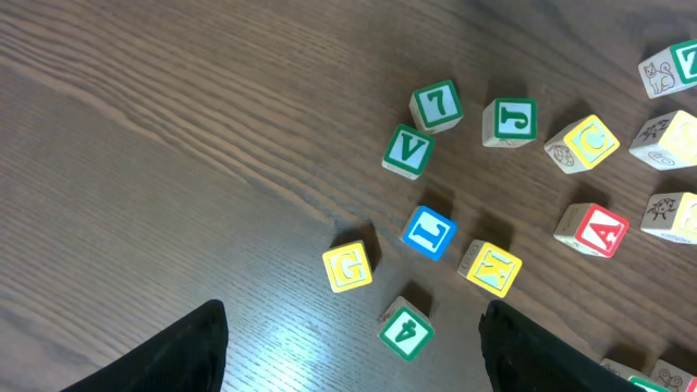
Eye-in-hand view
1. in the photo, does the yellow-faced cube at 346,265 have to go down or up to get to the block at 584,143?
up
2. Tell me: which way should the gripper move sideways to avoid the block at 584,143, left or right?
left
3. Which lateral direction decreases the gripper's distance from the green-lettered cube at 509,115?
right
4. Compared with the yellow-faced cube at 346,265, is the block at 584,143 on the right or the left in the picture?
right
5. Would the fingertips end up short of the green-lettered cube at 509,115 if the gripper moved forward exactly 44 centimeters?
no
